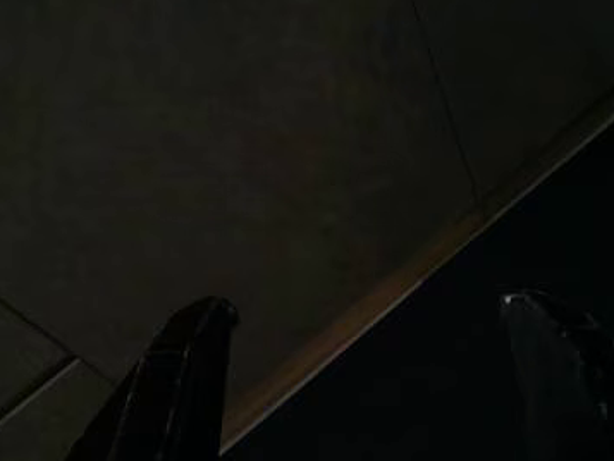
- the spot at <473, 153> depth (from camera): 85.2cm
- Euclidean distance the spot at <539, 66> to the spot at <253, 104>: 38.1cm
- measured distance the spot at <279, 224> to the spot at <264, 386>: 24.9cm
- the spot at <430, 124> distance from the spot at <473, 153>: 9.9cm
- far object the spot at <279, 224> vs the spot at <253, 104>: the spot at <279, 224>
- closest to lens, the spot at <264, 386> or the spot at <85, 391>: the spot at <85, 391>
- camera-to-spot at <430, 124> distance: 78.1cm
